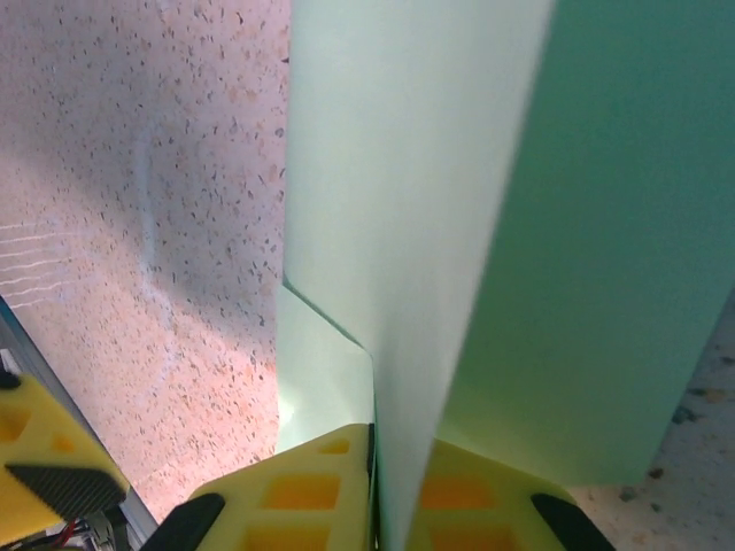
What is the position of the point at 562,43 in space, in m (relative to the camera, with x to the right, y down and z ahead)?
(0.029, -0.036, 0.068)

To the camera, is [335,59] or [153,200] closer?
[335,59]

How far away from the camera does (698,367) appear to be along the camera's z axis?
0.065 m

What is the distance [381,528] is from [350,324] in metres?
0.058

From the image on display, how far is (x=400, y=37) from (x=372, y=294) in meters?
0.056

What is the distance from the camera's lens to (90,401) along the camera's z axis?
1.080 ft

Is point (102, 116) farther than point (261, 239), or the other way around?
point (102, 116)

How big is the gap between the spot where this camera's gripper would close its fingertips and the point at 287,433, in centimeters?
6.3

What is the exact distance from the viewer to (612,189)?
0.068 m

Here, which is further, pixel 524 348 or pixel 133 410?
pixel 133 410

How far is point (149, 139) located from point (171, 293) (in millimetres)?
61

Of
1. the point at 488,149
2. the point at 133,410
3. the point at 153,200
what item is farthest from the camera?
the point at 133,410

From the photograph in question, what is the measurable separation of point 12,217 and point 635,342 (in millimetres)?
456

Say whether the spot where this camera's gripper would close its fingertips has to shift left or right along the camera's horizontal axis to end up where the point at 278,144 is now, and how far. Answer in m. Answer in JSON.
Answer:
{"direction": "left", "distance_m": 0.025}

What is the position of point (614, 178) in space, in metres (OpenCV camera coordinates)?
(0.037, -0.015, 0.068)

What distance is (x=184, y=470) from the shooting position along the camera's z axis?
0.224m

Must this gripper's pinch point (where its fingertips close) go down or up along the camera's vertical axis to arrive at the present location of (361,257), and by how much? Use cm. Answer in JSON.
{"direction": "up", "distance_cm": 4.0}

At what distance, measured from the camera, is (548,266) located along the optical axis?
7.8 centimetres

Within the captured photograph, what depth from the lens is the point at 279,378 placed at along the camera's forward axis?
0.143 m

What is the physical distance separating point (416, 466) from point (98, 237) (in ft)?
0.739

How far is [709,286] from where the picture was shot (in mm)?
63

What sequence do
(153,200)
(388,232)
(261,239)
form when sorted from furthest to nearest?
(153,200) → (261,239) → (388,232)

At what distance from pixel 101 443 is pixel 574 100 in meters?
0.389

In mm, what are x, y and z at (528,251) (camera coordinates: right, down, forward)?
(28, -5, 80)

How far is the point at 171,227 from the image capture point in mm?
170

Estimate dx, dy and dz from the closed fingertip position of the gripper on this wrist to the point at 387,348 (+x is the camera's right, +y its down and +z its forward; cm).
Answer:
(0.3, -1.8, 1.7)

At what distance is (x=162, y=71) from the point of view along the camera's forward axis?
14.9 centimetres
